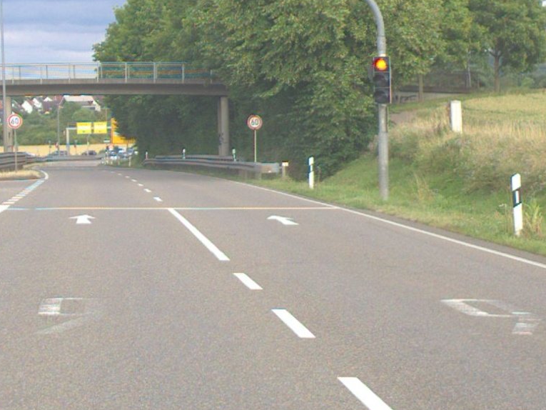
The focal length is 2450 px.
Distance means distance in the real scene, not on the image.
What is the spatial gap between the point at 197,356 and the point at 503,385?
8.36ft

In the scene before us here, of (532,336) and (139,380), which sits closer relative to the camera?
(139,380)

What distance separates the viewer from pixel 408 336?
60.5 feet

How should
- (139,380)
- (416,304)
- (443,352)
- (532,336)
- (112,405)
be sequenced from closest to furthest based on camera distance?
(112,405) < (139,380) < (443,352) < (532,336) < (416,304)

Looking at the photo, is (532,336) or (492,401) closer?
(492,401)

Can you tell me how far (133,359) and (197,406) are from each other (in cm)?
256

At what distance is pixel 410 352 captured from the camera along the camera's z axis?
17.0 metres

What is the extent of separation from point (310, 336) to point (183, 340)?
41.3 inches

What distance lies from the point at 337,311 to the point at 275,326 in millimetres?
1839

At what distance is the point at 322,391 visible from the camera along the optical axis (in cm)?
1438

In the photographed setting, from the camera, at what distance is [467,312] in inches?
816

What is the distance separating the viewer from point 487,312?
20833mm

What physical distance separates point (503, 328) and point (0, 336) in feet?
12.8

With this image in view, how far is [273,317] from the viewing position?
19.8m

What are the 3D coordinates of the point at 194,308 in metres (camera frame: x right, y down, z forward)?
(-0.67, 0.88, 20.90)

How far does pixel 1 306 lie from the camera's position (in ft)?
68.9

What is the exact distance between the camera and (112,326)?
18.8m

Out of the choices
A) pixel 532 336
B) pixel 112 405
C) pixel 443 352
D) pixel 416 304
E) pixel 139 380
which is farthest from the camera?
pixel 416 304

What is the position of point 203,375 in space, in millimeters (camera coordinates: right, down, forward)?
(-434, 1051, 15187)

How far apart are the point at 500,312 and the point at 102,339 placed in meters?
4.31

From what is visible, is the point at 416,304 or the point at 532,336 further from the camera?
the point at 416,304

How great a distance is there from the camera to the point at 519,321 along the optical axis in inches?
784

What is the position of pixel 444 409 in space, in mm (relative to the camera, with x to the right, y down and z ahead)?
(941, 1118, 13558)
